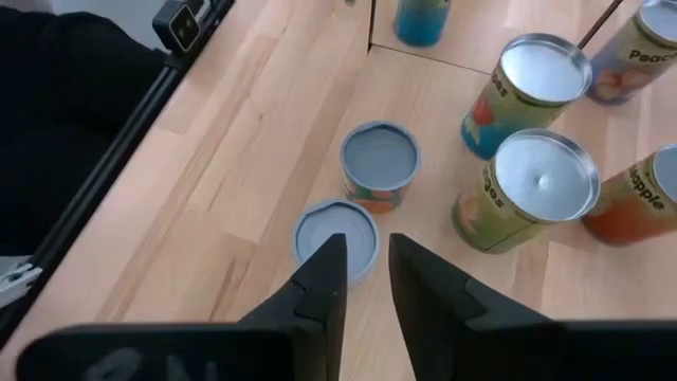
How far are the fingers' ends from the orange-sided can at (633, 213) in mm? No need to be exact. 314 mm
how much sideways and how much vertical for the gripper to target the tomato can at (636, 57)
Measure in mm. No need to be exact. right: 303 mm and up: 60 mm
Approach-axis distance from fingertips to the tomato can at (636, 57), please. Measure in mm. No need to be exact. 288 mm
